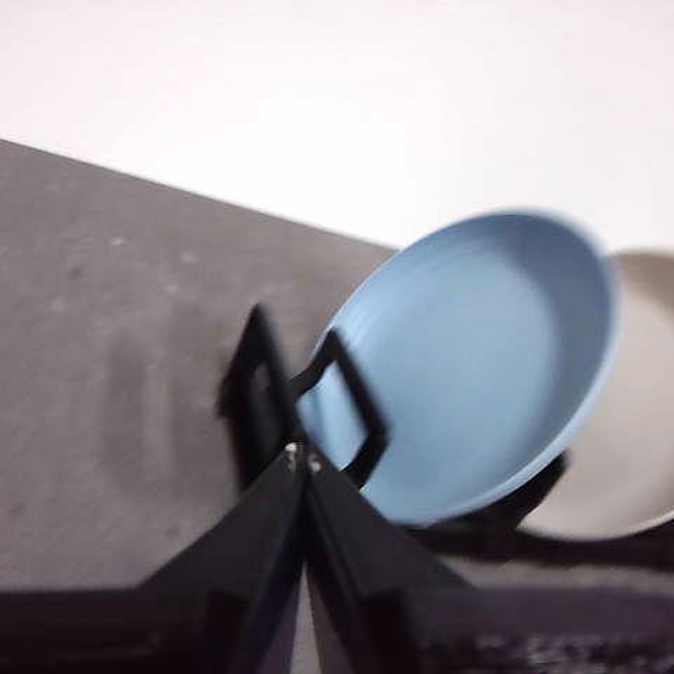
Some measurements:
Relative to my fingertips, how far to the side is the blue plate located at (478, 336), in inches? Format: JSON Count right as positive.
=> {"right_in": 4.2}
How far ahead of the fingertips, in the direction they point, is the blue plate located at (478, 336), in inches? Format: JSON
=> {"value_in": 9.9}
